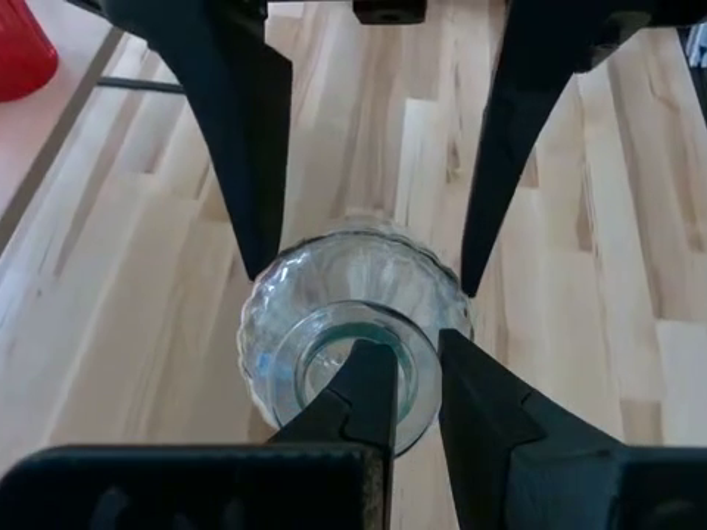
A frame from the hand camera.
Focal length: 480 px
Prompt: Verify: the surface at (367, 72) has smaller depth from the camera than the surface at (695, 234).
Response: No.

Prompt: Looking at this photo, what's the depth of the surface at (556, 27)? Roughly is fine.
Response: 10 cm.

Prompt: In this picture, how far from the camera is the surface at (486, 190)? Roughly is fine.
Response: 12 cm.

Prompt: Is the surface at (604, 483) or is the surface at (551, 262) the farther one from the camera?
Response: The surface at (551, 262).

Prompt: i need the depth for the surface at (609, 301)
Roughly is fine.
Response: 39 cm.

Prompt: What's the as-the-crow-flies distance from the surface at (609, 301) to the surface at (556, 27)? Roughly is fine.
Response: 34 cm.

